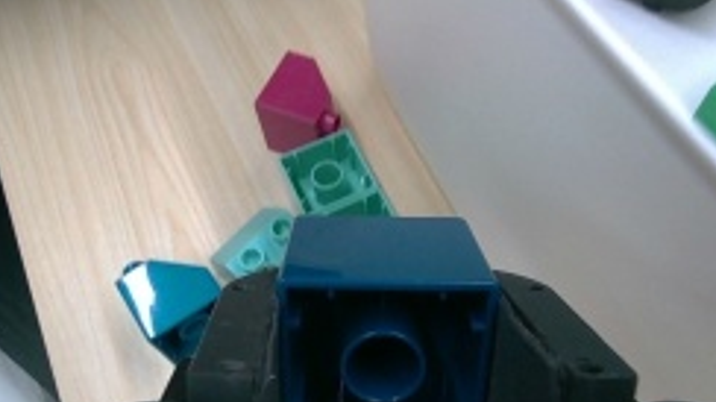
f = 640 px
Input: If this photo were mirrored by mistake, on which side of the blue block located at (168, 289) would the magenta block located at (297, 115) appear, left or right?
Output: Left
Input: Counting items across the picture from one side, which side, left or right, should you count from for the blue block located at (168, 289) to be counted before the magenta block located at (297, 115)?
Output: Left
